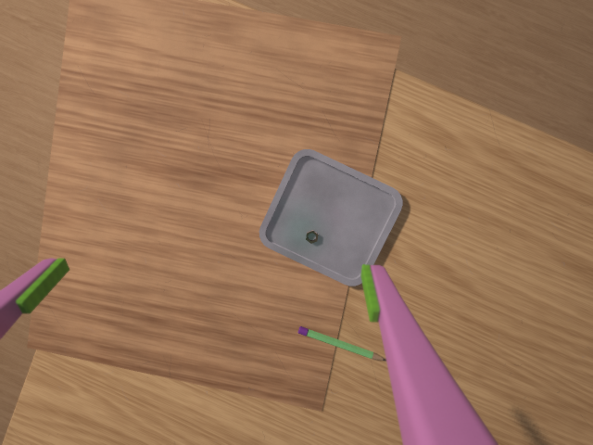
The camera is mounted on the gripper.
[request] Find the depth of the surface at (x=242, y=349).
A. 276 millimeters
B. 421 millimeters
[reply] B.
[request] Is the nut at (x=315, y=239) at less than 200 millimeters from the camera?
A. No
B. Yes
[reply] A.
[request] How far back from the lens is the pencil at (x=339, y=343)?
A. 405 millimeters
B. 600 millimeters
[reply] A.
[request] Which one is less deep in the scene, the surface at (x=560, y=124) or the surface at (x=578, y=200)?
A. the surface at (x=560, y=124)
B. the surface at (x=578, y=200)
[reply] B.
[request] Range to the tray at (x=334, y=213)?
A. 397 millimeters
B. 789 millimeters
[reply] A.
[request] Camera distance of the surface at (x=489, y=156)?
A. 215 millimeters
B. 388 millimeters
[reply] B.
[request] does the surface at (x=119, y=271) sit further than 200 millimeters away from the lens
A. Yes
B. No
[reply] A.
